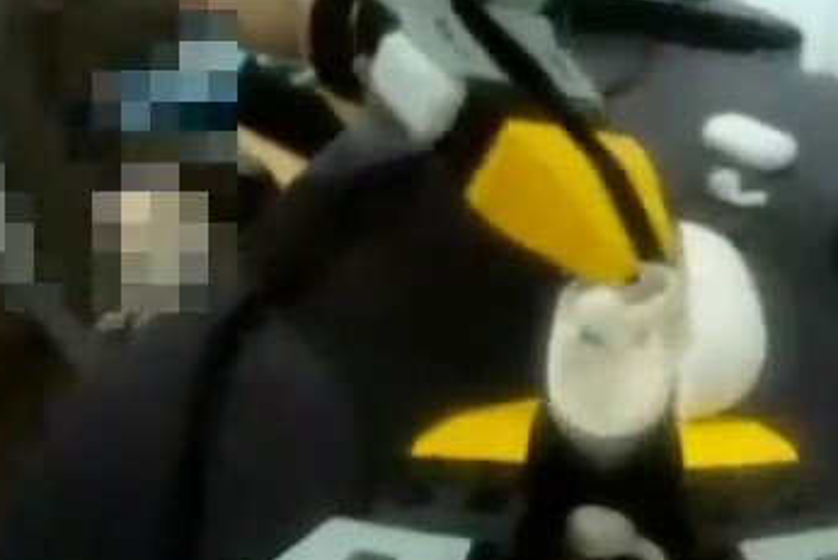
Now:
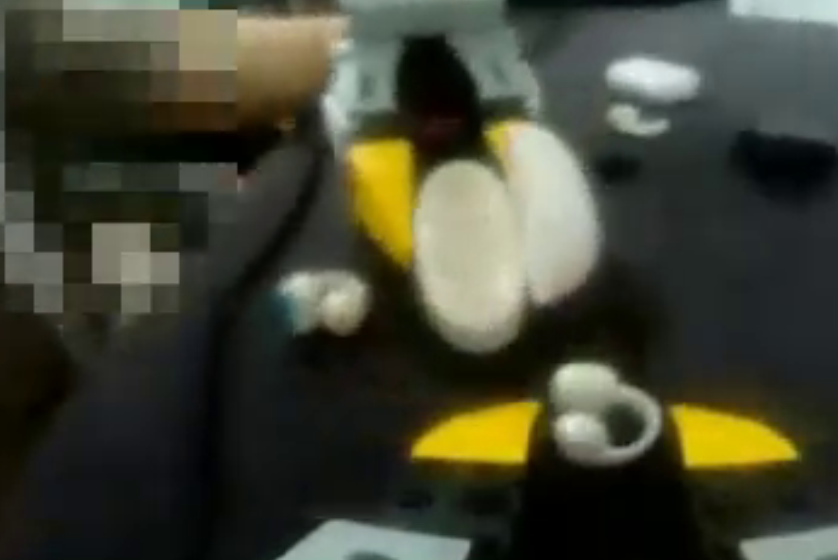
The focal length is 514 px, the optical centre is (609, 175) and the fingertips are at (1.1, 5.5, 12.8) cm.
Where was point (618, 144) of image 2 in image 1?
[716, 210]
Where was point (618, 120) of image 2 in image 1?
[719, 186]
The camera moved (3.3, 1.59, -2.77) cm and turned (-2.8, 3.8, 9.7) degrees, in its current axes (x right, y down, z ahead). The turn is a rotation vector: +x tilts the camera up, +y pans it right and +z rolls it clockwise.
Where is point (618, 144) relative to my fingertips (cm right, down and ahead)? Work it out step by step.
Same point in image 1: (716, 210)
Lens distortion: small
Corrected for the turn = (716, 210) rotated by (2.8, -3.8, -9.7) degrees = (683, 169)
Parallax in x = 683 - 618 = 65 px
Pixels from centre = 683 - 609 = 74 px
Depth = (focal length · move right - pixels from centre · move ahead) / parallax = (514 · 3.3 - 74 · (-2.77)) / 65 = (1696.2 - (-204.98)) / 65 = 1901.18 / 65 = 29.2 cm
Right of the camera = (x - centre x) · depth / focal length = (618 - 609) · 29.2 / 514 = 0.5 cm
Down from the camera = (y - centre y) · depth / focal length = (144 - 175) · 29.2 / 514 = -1.8 cm
From the fingertips = (right, down, depth) - fingertips = (0.5, -1.8, 29.2) - (1.1, 5.5, 12.8) = (-0.6, -7.3, 16.4) cm
Would the fingertips close on that exact spot? no
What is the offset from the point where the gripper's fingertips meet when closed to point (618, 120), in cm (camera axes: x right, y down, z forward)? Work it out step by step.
Same point in image 1: (719, 186)
Lens distortion: small
Corrected for the turn = (719, 186) rotated by (2.8, -3.8, -9.7) degrees = (682, 145)
Parallax in x = 682 - 618 = 64 px
Pixels from centre = 682 - 609 = 73 px
Depth = (focal length · move right - pixels from centre · move ahead) / parallax = (514 · 3.3 - 73 · (-2.77)) / 64 = (1696.2 - (-202.21)) / 64 = 1898.41 / 64 = 29.7 cm
Right of the camera = (x - centre x) · depth / focal length = (618 - 609) · 29.7 / 514 = 0.5 cm
Down from the camera = (y - centre y) · depth / focal length = (120 - 175) · 29.7 / 514 = -3.2 cm
From the fingertips = (right, down, depth) - fingertips = (0.5, -3.2, 29.7) - (1.1, 5.5, 12.8) = (-0.6, -8.7, 16.9) cm
Would the fingertips close on that exact spot? no
